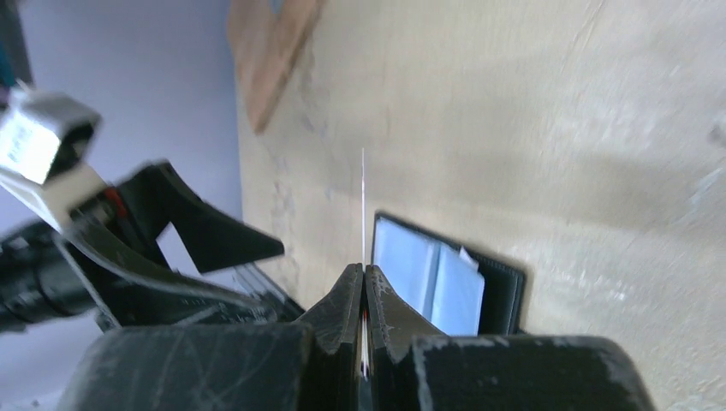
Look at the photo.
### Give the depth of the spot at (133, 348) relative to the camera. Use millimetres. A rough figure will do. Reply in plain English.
Depth: 32 mm.

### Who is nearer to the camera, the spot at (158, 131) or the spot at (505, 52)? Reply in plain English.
Going with the spot at (505, 52).

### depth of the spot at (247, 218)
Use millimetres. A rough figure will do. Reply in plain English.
The depth is 697 mm.

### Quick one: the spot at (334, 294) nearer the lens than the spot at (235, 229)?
yes

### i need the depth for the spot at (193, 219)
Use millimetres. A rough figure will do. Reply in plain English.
The depth is 297 mm.

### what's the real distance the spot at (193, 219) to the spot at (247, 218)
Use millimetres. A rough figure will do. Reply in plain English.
409 mm or so.

